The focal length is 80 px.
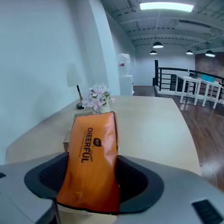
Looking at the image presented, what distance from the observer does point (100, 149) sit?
9.4cm

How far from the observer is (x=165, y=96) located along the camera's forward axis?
8.642 ft

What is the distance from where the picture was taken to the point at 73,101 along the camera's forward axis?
86.5 cm

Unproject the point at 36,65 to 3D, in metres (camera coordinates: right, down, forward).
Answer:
(-0.609, -0.412, 0.432)

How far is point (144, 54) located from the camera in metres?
4.462

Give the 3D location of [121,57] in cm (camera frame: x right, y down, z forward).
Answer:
(24.3, -111.9, 150.3)

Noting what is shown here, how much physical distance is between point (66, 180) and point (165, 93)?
3495 mm

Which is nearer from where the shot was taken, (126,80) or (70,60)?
(70,60)

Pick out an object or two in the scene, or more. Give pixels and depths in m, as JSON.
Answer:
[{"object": "pack", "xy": [89, 158], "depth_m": 0.088}]

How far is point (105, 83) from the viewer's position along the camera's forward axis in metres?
1.154

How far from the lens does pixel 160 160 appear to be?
23.8 centimetres

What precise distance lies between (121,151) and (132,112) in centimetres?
29.2

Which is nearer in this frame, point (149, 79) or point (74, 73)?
point (74, 73)

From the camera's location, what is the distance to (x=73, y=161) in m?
0.085

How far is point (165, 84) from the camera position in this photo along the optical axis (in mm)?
3013

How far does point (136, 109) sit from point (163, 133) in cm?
24.7

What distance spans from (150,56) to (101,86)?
572.7 cm

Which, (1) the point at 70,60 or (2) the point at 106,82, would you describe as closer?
(1) the point at 70,60
